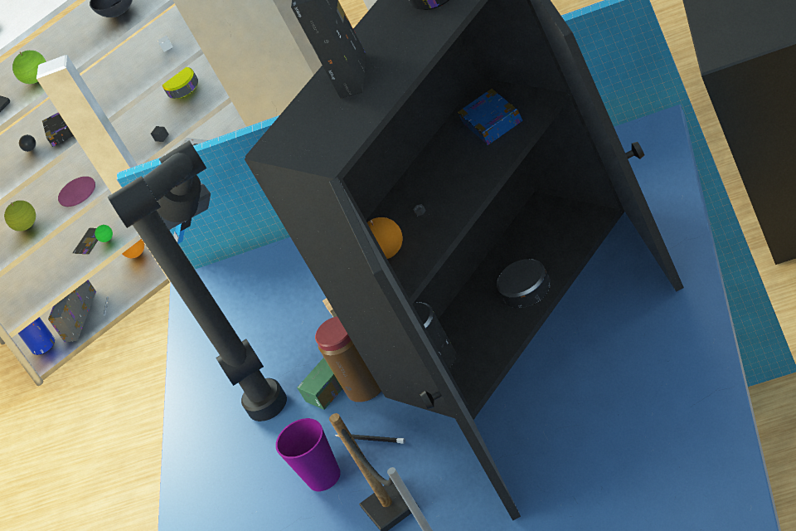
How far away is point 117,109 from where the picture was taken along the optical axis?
506.8 cm

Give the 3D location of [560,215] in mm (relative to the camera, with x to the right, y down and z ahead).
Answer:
(277, -85, 3698)

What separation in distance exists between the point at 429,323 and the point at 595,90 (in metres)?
0.504

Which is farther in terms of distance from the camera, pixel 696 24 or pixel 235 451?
pixel 696 24

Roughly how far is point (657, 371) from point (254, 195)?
3.106ft

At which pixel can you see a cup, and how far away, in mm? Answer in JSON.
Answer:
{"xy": [308, 454], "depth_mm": 3403}

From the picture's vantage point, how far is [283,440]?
3458 millimetres

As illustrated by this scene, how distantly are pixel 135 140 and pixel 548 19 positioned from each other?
2.183 m

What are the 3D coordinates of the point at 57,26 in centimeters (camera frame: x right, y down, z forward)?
(-80.2, -56.2, 512.3)

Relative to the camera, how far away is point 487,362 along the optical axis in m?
3.515

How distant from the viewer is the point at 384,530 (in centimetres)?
335.2

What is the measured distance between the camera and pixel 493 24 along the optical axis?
345.9 centimetres

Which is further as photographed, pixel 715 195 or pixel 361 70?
pixel 715 195

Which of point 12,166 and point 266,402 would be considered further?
point 12,166

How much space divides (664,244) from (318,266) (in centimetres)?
54.5

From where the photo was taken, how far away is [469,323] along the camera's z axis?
3596 mm

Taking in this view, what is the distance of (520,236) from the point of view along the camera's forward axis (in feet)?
12.139

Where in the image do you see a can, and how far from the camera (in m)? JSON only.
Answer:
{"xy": [523, 283], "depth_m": 3.561}

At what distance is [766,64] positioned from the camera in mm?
4221
